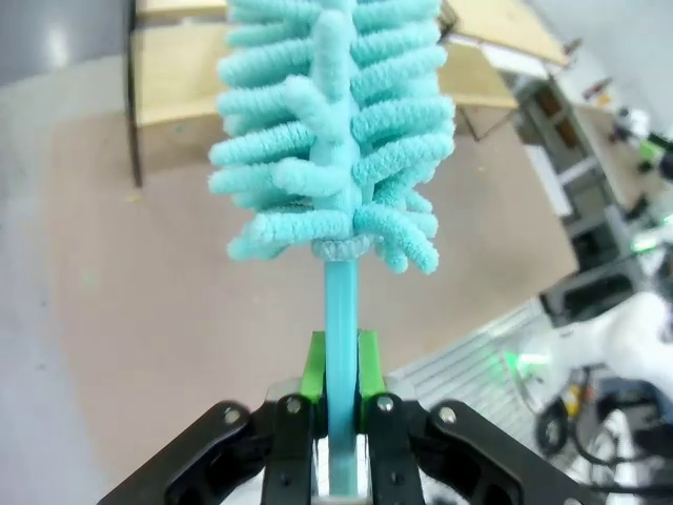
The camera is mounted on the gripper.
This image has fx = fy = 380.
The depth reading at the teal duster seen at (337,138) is 9.2 centimetres.
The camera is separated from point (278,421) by 9.8 centimetres.
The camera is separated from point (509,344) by 94.5 centimetres.
